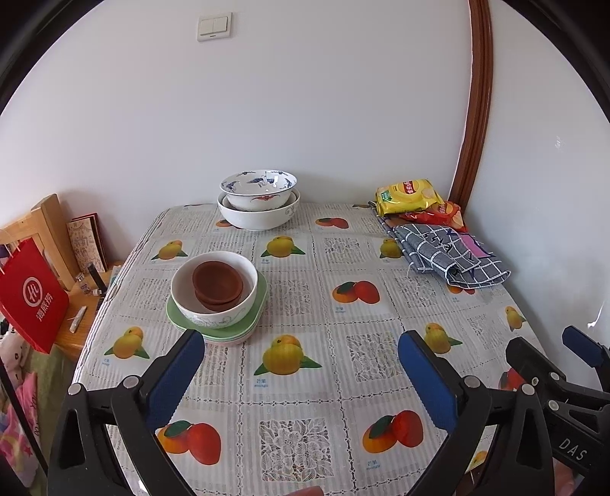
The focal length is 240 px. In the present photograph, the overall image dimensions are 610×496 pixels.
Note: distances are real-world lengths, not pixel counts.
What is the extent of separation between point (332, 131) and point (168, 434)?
725mm

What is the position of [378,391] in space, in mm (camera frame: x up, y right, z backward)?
(-164, 100, -263)

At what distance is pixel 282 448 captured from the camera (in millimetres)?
205

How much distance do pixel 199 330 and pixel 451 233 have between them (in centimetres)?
57.5

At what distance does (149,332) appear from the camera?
0.996 feet

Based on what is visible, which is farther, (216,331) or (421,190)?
(421,190)

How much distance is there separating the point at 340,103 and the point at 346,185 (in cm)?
24.8

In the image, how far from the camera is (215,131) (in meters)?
0.53

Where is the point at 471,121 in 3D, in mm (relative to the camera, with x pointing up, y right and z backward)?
(484, 569, -518)

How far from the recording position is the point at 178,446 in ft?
0.60

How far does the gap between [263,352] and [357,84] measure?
2.191ft

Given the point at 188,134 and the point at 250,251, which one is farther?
the point at 188,134

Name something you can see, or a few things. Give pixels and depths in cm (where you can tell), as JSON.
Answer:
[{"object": "red paper bag", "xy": [32, 293]}, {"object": "wooden chair", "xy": [46, 224]}, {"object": "blue-patterned bowl", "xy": [258, 188]}, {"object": "folded grey checked cloth", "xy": [450, 256]}, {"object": "larger white bowl", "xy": [259, 217], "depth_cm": 47.3}]

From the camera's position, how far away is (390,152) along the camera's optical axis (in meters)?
0.61

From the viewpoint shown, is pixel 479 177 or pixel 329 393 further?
pixel 479 177

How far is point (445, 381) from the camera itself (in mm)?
68

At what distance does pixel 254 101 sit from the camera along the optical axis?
491 mm

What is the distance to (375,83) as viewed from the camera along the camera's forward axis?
480mm
